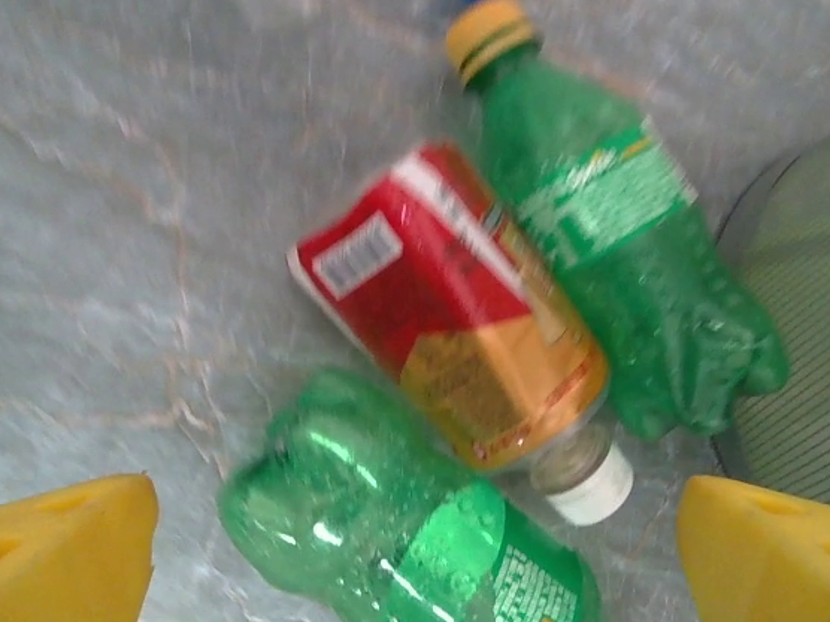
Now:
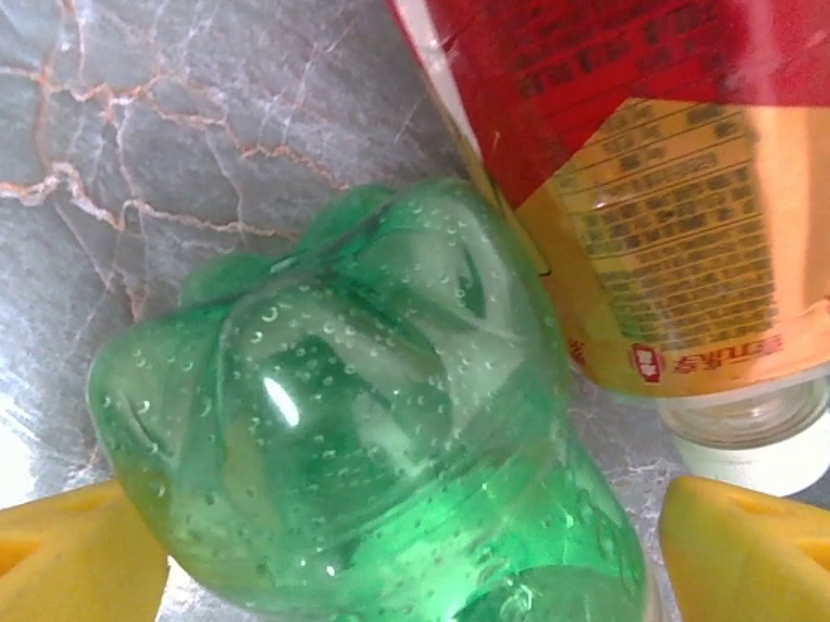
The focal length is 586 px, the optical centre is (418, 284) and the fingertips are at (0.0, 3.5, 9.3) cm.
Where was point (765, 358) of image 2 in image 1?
[527, 436]
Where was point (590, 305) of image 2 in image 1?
[445, 425]
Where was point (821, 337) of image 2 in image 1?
[551, 420]
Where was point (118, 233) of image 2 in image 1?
[209, 432]
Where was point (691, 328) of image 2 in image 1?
[488, 428]
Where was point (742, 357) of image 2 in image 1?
[517, 437]
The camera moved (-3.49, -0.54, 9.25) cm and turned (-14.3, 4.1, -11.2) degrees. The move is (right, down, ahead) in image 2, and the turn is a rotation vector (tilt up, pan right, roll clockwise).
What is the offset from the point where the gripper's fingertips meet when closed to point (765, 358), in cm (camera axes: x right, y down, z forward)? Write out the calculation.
Same point in image 1: (527, 436)
Lens distortion: small
Corrected for the turn = (527, 436) rotated by (14.3, -4.1, 11.2) degrees = (465, 300)
Disparity in x = 465 - 765 = -300 px
Pixels from centre = 465 - 418 = 47 px
Depth = (focal length * move right - pixels from centre * move ahead) / disparity = (586 * (-3.49) - 47 * 9.25) / (-300) = (-2045.14 - 434.75) / (-300) = -2479.89 / (-300) = 8.3 cm
Right of the camera = (x - centre x) * depth / focal length = (765 - 418) * 8.3 / 586 = 4.9 cm
Down from the camera = (y - centre y) * depth / focal length = (358 - 284) * 8.3 / 586 = 1.0 cm
Offset = (right, down, depth) - fingertips = (4.9, 1.0, 8.3) - (0.0, 3.5, 9.3) = (4.9, -2.5, -1.0) cm
Is that point where the fingertips would close? no
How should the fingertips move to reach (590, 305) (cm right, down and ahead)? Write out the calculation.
Same point in image 1: (445, 425)
Lens distortion: small
Corrected for the turn = (445, 425) rotated by (14.3, -4.1, 11.2) degrees = (390, 275)
Disparity in x = 390 - 590 = -200 px
Pixels from centre = 390 - 418 = -28 px
Depth = (focal length * move right - pixels from centre * move ahead) / disparity = (586 * (-3.49) - (-28) * 9.25) / (-200) = (-2045.14 - (-259)) / (-200) = -1786.14 / (-200) = 8.9 cm
Right of the camera = (x - centre x) * depth / focal length = (590 - 418) * 8.9 / 586 = 2.6 cm
Down from the camera = (y - centre y) * depth / focal length = (305 - 284) * 8.9 / 586 = 0.3 cm
Offset = (right, down, depth) - fingertips = (2.6, 0.3, 8.9) - (0.0, 3.5, 9.3) = (2.6, -3.2, -0.4) cm
Is that point where the fingertips would close? no
